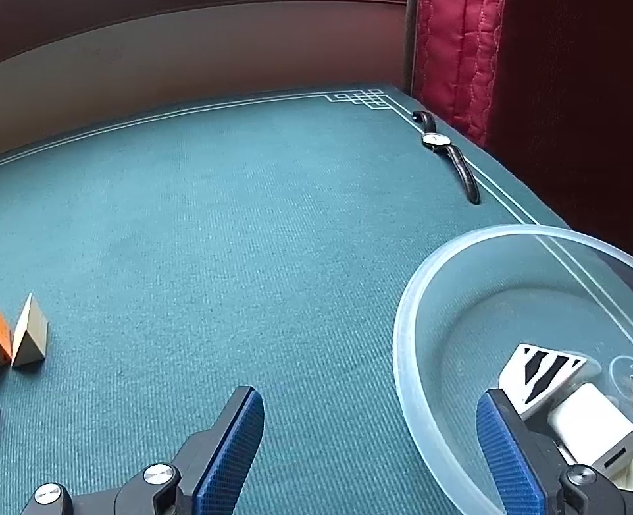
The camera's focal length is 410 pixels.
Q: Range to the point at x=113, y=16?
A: 41.6 cm or so.
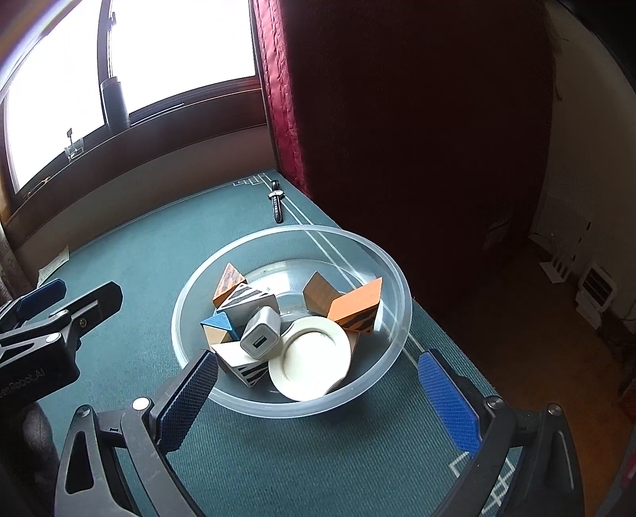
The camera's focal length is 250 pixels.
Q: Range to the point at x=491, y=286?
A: 106.9 cm or so.
